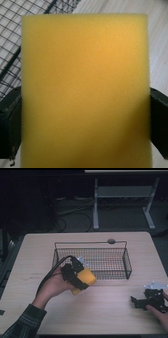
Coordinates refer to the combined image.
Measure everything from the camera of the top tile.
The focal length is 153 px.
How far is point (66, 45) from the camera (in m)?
0.075
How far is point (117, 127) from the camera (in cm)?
7.7
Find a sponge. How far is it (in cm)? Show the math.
Position in the image: (85, 91)
Endpoints: (22, 90), (149, 90)
Apparent size = 149 - 22 = 127 px
True size: about 6.7 cm
Depth = focal length * true size / apparent size = 153 * 6.7 / 127 = 8.1 cm
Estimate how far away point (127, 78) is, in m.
0.076
